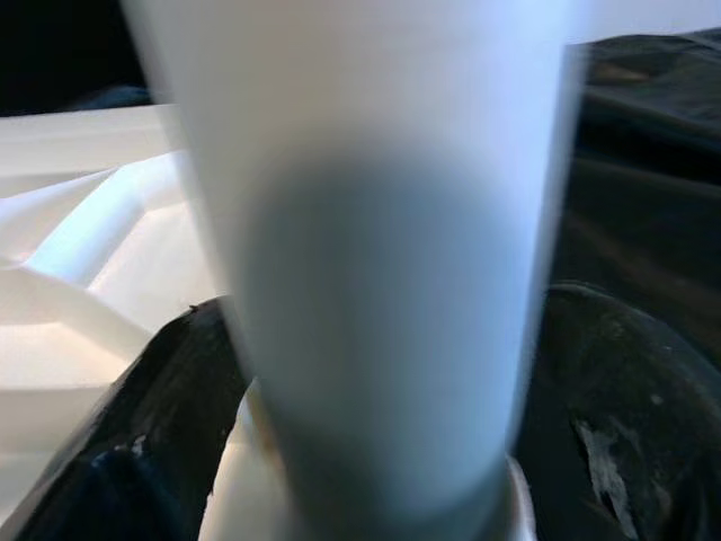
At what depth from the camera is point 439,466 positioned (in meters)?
0.063

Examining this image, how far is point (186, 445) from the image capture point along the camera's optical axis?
0.064 m

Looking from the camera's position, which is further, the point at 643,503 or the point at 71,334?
the point at 71,334

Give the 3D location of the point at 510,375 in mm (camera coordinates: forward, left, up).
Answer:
(72, -24, -18)

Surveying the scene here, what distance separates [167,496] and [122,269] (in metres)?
0.187

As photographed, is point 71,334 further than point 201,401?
Yes

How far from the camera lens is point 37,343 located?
186mm

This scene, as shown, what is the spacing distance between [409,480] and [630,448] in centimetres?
3.2

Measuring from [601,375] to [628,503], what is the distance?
0.060 ft

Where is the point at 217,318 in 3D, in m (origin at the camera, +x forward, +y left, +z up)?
(0.074, 0.024, -0.009)

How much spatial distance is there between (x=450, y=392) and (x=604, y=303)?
3.0cm

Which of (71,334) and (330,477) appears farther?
(71,334)

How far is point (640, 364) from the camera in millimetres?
64

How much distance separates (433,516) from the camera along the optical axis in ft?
0.216

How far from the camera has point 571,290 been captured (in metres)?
0.075

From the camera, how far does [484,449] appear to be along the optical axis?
0.068 m

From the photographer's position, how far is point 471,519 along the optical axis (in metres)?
0.071

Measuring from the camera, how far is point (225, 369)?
7.4cm

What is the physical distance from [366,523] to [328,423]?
0.018m

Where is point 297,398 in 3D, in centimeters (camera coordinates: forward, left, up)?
(6.3, 0.9, -1.9)
